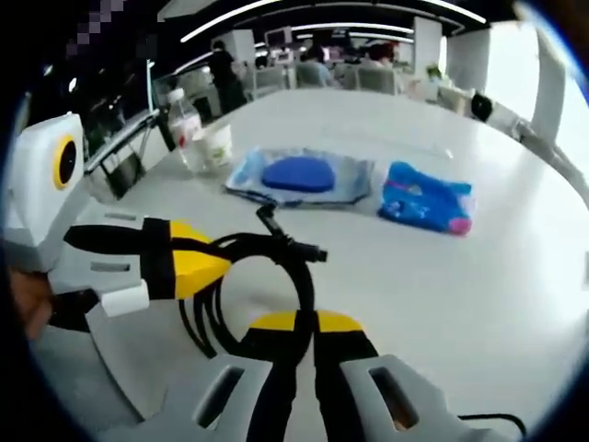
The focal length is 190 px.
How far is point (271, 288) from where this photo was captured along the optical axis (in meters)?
0.176

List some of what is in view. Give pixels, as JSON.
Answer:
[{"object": "table", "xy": [479, 275]}]

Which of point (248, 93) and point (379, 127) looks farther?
point (248, 93)

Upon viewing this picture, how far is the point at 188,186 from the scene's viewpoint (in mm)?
315

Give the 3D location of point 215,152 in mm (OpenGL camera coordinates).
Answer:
(-146, 119, -285)

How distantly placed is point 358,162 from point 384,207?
0.098m

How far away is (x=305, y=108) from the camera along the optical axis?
0.560 m

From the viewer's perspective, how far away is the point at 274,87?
7.574ft

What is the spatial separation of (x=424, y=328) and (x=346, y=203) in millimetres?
162

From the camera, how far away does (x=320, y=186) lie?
250 millimetres

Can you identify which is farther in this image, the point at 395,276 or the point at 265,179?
the point at 265,179

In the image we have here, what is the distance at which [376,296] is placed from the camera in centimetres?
16.0

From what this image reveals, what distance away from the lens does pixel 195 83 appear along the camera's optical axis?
3061 millimetres

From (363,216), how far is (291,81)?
143.90 inches

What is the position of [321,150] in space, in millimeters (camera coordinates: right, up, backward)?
(33, 136, -340)

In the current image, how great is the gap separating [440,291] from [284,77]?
3.580m

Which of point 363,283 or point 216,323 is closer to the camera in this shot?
point 216,323

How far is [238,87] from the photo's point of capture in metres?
2.589
